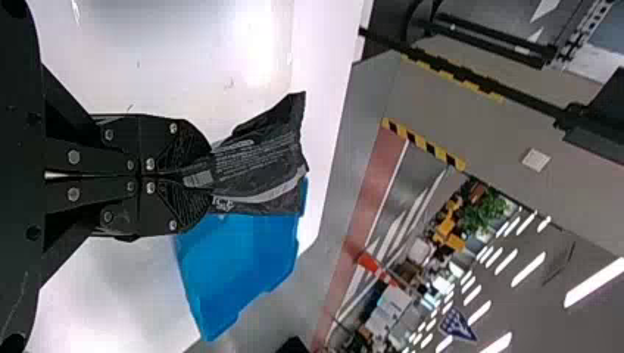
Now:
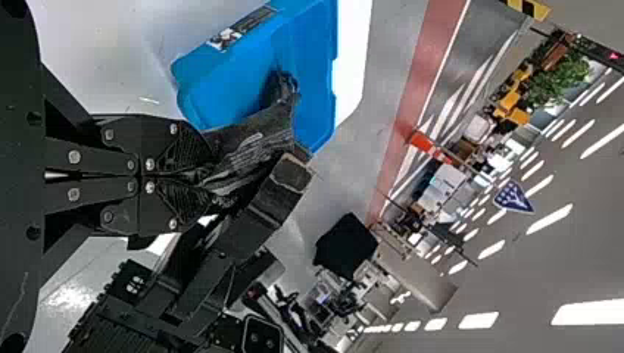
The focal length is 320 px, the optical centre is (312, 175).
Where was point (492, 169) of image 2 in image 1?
[436, 292]
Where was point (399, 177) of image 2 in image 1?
[347, 297]
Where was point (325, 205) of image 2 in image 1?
[270, 326]
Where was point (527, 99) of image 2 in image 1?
[461, 226]
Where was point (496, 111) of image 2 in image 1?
[435, 235]
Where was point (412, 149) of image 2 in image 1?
[360, 269]
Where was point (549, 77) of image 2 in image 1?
[476, 209]
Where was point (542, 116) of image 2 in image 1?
[475, 243]
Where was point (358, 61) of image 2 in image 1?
[318, 207]
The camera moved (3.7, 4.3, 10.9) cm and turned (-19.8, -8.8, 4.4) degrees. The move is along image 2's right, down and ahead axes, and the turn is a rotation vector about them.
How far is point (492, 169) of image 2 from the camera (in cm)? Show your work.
Match in image 1: (436, 292)
Lens distortion: small
Without the rotation = (436, 292) rotated by (19.8, 8.8, -4.4) degrees = (492, 169)
Parallax in x = 492 - 492 = 0 px, too small to triangulate
Estimated depth: about 850.8 cm
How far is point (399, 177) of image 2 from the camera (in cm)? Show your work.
Match in image 1: (347, 297)
Lens distortion: small
Without the rotation = (347, 297) rotated by (19.8, 8.8, -4.4) degrees = (399, 178)
Parallax in y = 178 - 177 = 1 px, too small to triangulate
Estimated depth: about 627.2 cm
